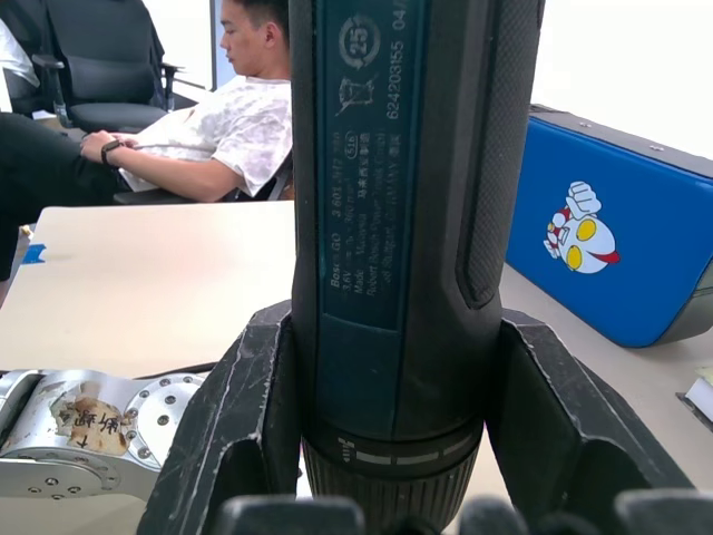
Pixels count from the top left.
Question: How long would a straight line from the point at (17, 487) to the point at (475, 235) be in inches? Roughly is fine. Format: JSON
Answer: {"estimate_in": 9}

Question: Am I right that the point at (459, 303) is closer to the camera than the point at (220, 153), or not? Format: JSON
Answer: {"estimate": true}

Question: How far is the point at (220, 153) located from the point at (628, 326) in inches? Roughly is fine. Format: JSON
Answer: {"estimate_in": 34}

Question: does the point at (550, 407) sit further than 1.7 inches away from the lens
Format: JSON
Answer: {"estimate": true}

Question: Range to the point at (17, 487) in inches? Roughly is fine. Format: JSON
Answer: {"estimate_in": 7}

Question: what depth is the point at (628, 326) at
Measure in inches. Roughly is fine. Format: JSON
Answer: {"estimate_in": 18}

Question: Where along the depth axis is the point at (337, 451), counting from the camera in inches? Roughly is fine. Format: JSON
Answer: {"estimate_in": 3}

